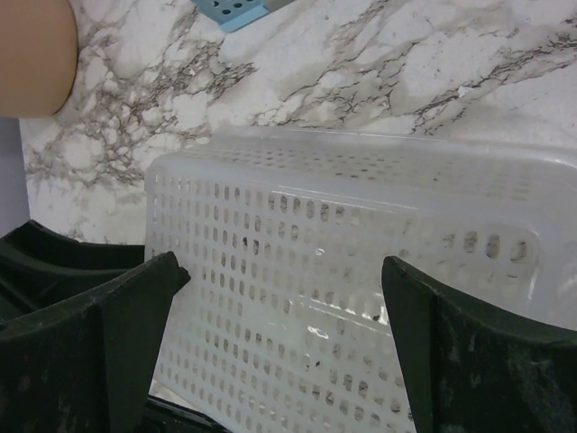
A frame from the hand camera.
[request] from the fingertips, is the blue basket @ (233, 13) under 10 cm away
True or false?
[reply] false
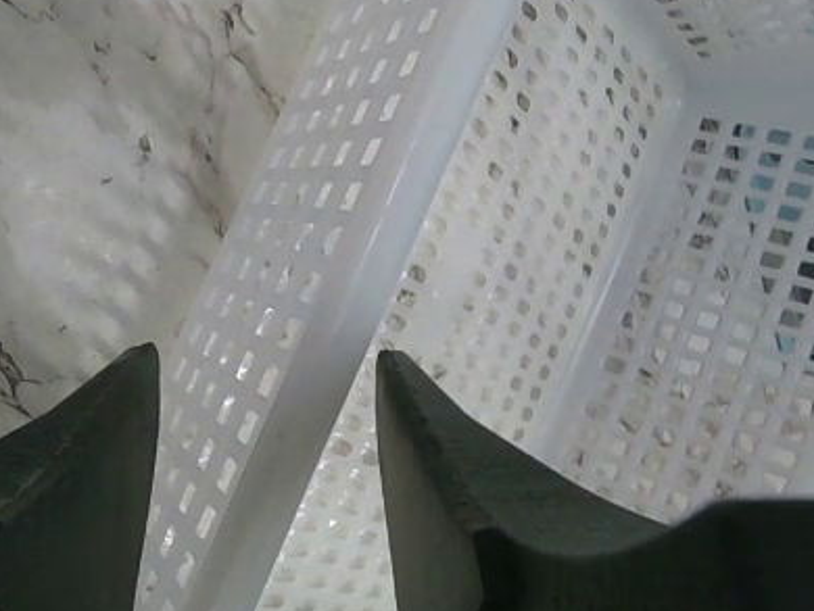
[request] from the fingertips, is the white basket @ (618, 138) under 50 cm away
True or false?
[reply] true
